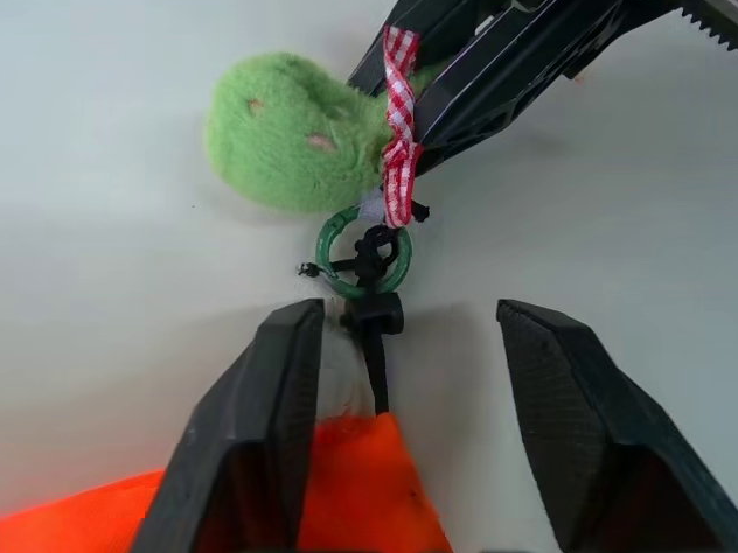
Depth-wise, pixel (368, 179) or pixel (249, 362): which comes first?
Pixel (249, 362).
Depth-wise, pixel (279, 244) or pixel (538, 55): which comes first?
Pixel (538, 55).
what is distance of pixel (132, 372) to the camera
9.4 cm.
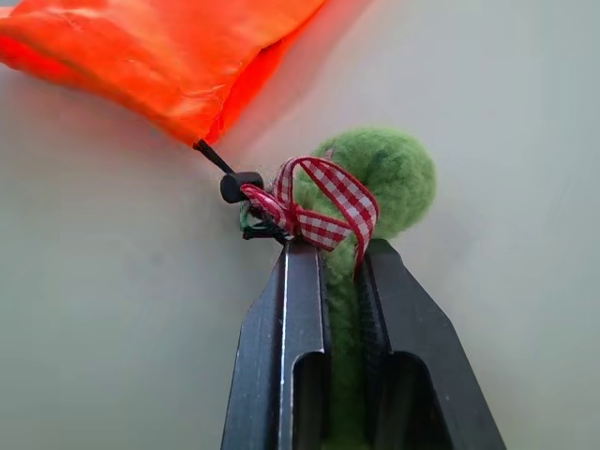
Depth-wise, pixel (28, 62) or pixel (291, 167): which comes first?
Pixel (291, 167).
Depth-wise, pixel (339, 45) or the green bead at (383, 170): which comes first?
The green bead at (383, 170).
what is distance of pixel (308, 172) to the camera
8.7 cm.
